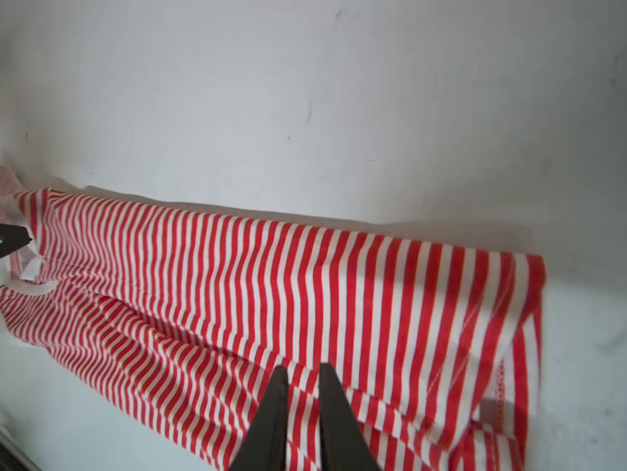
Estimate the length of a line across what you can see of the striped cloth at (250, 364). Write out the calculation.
Real size: about 15.8 cm
Edge pixels: (239, 444), (270, 221)
Size in pixels = sqrt((270 - 239)^2 + (444 - 221)^2) = 225 px
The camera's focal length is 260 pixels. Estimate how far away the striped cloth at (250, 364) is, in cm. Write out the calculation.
Distance = focal length * real size / size in pixels = 260 * 15.8 / 225 = 18.3 cm
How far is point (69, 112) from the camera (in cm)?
25.3
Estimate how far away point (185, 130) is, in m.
0.19
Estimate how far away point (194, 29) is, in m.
0.18
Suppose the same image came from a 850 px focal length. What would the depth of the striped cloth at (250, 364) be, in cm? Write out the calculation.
Distance = focal length * real size / size in pixels = 850 * 15.8 / 225 = 59.7 cm
